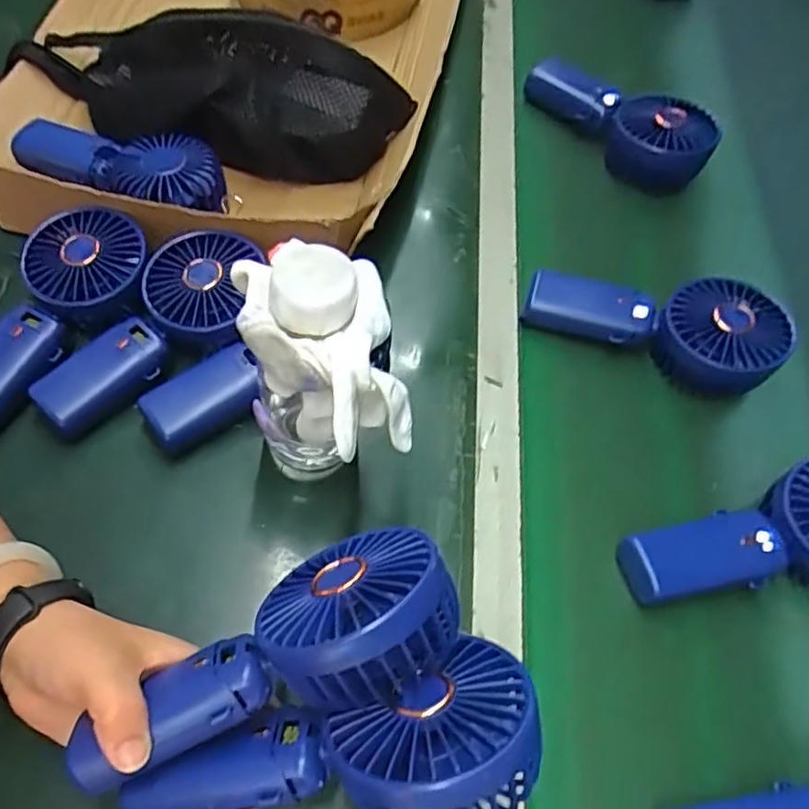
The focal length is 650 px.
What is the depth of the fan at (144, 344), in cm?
44.2
